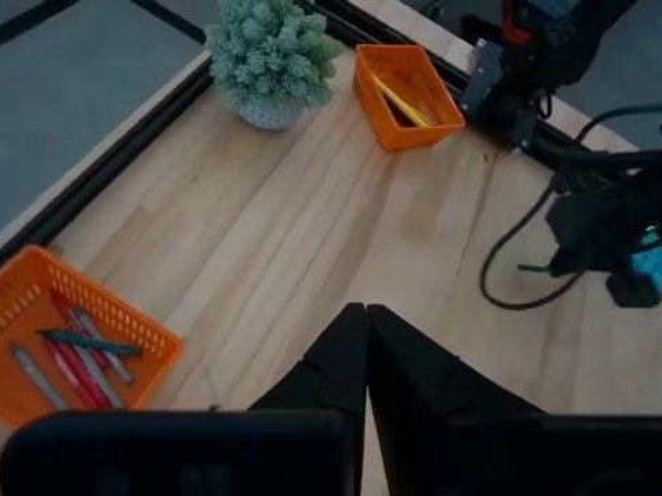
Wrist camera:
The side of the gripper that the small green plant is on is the left.
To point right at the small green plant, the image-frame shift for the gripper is up.
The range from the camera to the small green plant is 46 centimetres.
